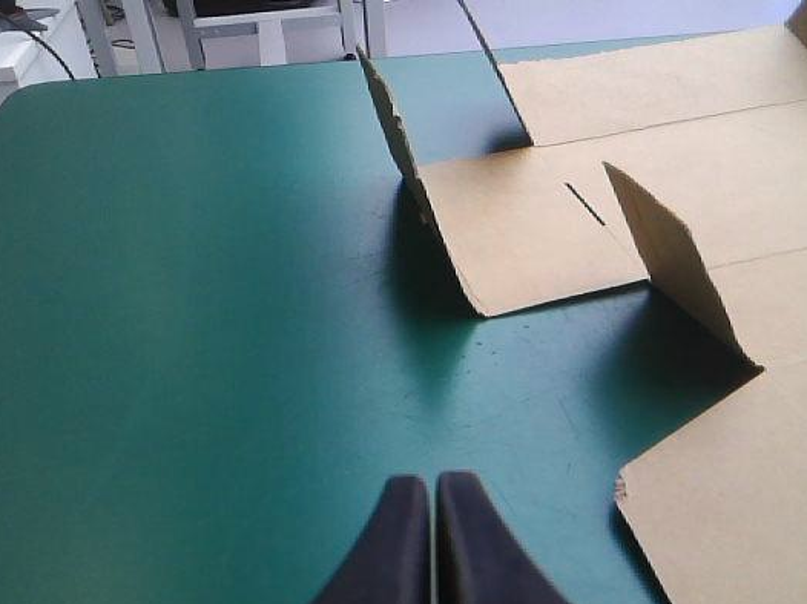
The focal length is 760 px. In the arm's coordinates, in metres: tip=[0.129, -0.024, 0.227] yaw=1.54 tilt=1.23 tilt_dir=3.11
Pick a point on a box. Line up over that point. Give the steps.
Box: at (546, 253)
Spot straight below the gripper: below the picture
Gap right in the picture ≈ 0.076 m
Gap up in the picture ≈ 0.312 m
Picture right, in the arm's axes = (cos(yaw), sin(yaw)) = (cos(1.54), sin(1.54)) = (0.031, 1.000)
Picture up, in the arm's axes = (-sin(yaw), cos(yaw)) = (-1.000, 0.031)
Move = gap right · picture right + gap up · picture up = 0.076 · (0.031, 1.000) + 0.312 · (-1.000, 0.031) = (-0.310, 0.086) m
Target = tip + move = (0.129, -0.024) + (-0.310, 0.086) = (-0.181, 0.062) m
Distance to move = √((-0.310)² + 0.086²) = 0.322 m
Lined up before the move (within 0.02 m)? 0.322 ≥ 0.02, so no
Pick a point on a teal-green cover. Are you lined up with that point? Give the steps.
Teal-green cover: at (171, 339)
Spot straight below the gripper: below the picture
Gap right in the picture ≈ -0.139 m
Gap up in the picture ≈ 0.247 m
Picture right, in the arm's axes = (cos(yaw), sin(yaw)) = (cos(1.54), sin(1.54)) = (0.031, 1.000)
Picture up, in the arm's axes = (-sin(yaw), cos(yaw)) = (-1.000, 0.031)
Move = gap right · picture right + gap up · picture up = -0.139 · (0.031, 1.000) + 0.247 · (-1.000, 0.031) = (-0.251, -0.131) m
Target = tip + move = (0.129, -0.024) + (-0.251, -0.131) = (-0.122, -0.155) m
Distance to move = √((-0.251)² + (-0.131)²) = 0.283 m
Lined up (within 0.02 m)? 0.283 ≥ 0.02, so no
